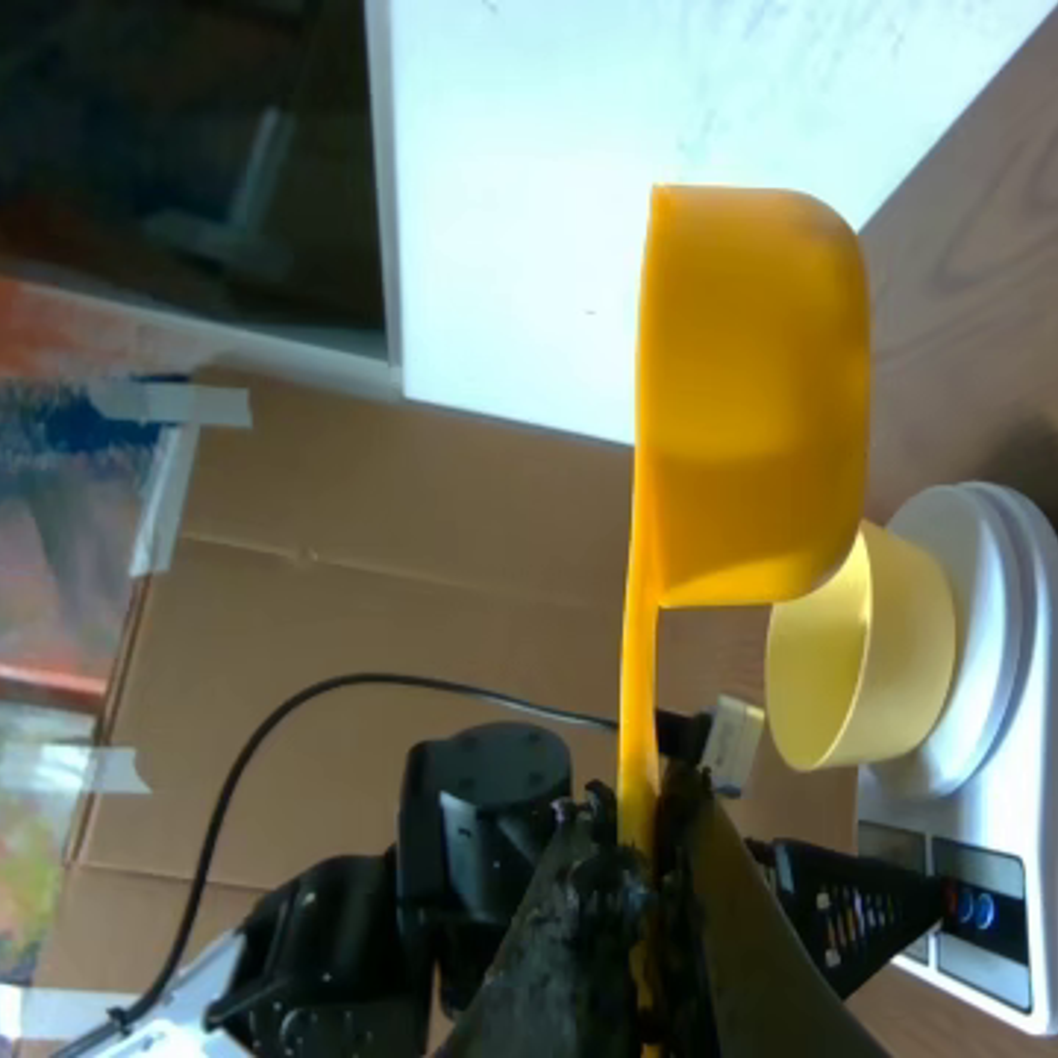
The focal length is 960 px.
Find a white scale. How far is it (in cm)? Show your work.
Pixel: (965, 803)
Endpoints: (966, 486), (966, 1000)
Size in the image = 1000 - 486 = 514 px
True size ≈ 21.1 cm
Depth = focal length · true size / size in the image = 960 · 21.1 / 514 = 39.4 cm
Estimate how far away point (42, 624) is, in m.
1.097
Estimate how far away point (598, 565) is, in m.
1.225
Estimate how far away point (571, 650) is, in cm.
119.7
